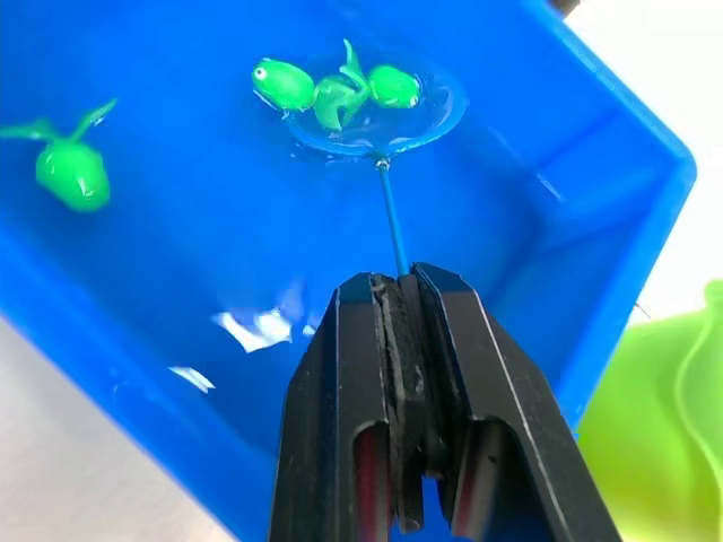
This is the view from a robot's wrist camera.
Which is the far one, pixel (314, 81) or pixel (34, 501)?
=> pixel (314, 81)
Does pixel (601, 76) lie farther from the camera than pixel (31, 445)? Write 1 for yes and 0 for no.
=> 1
How far away does pixel (308, 254) sit from the point where this was shot? I need it in centimeters.
=> 17.1
What distance separates pixel (653, 255) from the camera? I need it in centimeters.
=> 14.7
